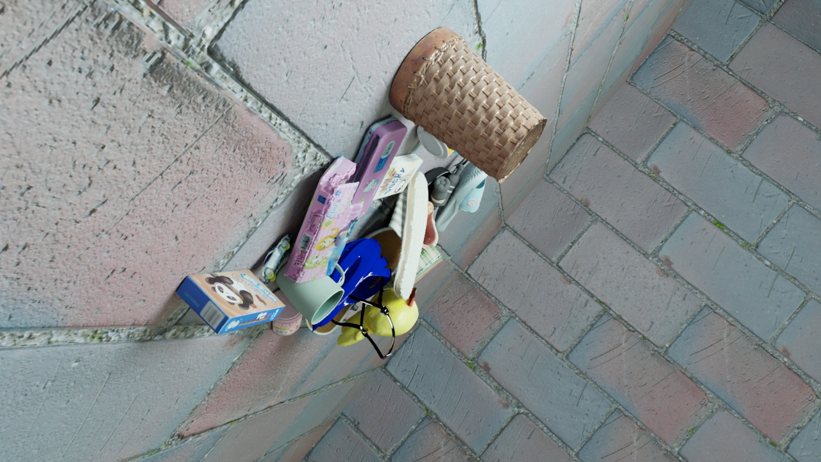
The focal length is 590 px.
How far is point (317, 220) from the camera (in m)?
0.908
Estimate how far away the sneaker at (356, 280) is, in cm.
133.3
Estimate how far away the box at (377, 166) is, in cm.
100.1
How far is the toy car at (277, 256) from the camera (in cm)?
94.3
